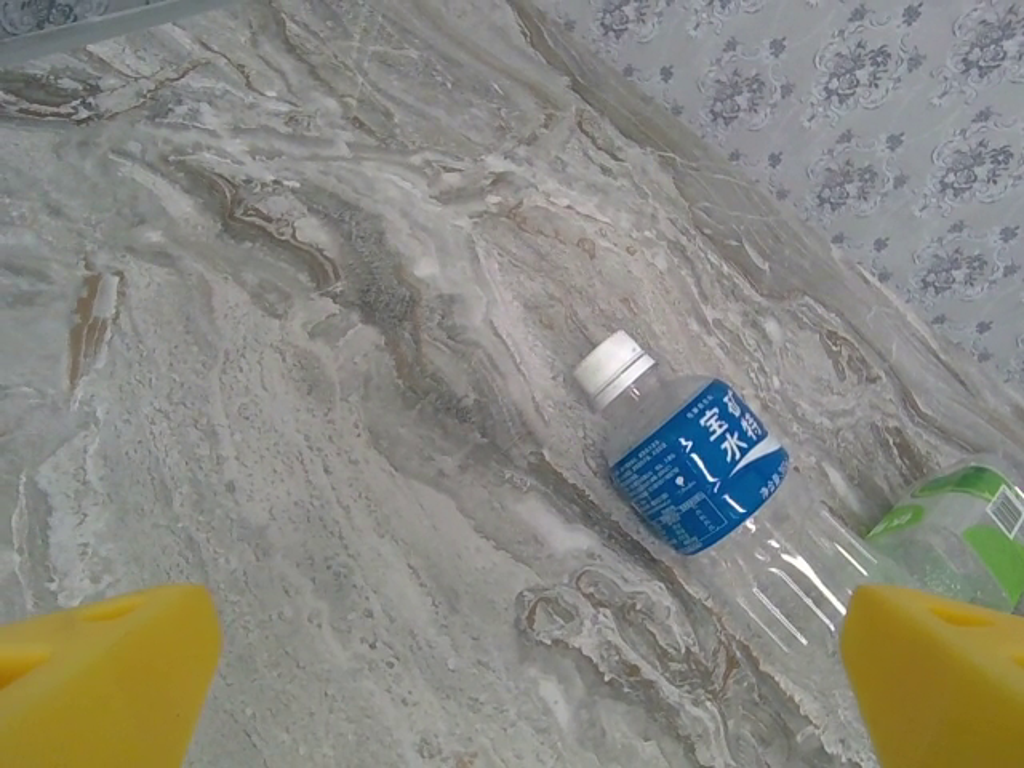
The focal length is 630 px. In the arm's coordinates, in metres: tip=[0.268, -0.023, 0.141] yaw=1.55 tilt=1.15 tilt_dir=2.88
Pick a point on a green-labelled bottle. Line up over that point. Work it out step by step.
Green-labelled bottle: pixel (960, 528)
Going straight down, the gripper lands at: (330, 732)
Error right in the picture ≈ 0.257 m
Error up in the picture ≈ 0.090 m
Picture right, in the arm's axes = (cos(yaw), sin(yaw)) = (cos(1.55), sin(1.55)) = (0.021, 1.000)
Picture up, in the arm's axes = (-sin(yaw), cos(yaw)) = (-1.000, 0.021)
Move = error right × picture right + error up × picture up = 0.257 × (0.021, 1.000) + 0.090 × (-1.000, 0.021) = (-0.085, 0.259) m
Target = tip + move = (0.268, -0.023) + (-0.085, 0.259) = (0.183, 0.236) m
Length of the move = √((-0.085)² + 0.259²) = 0.273 m
Lined up before the move (within 0.02 m)? 0.273 ≥ 0.02, so no
